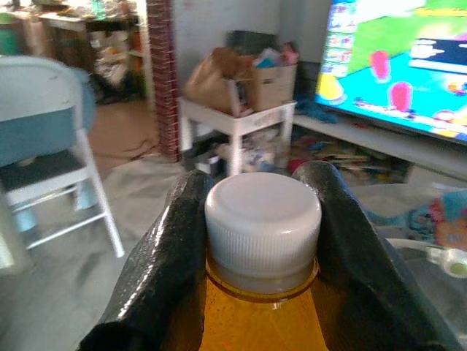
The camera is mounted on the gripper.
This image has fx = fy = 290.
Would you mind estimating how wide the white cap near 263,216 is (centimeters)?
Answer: Just about 2.6 centimeters.
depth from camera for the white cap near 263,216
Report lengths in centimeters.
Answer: It's 6.5 centimeters away.
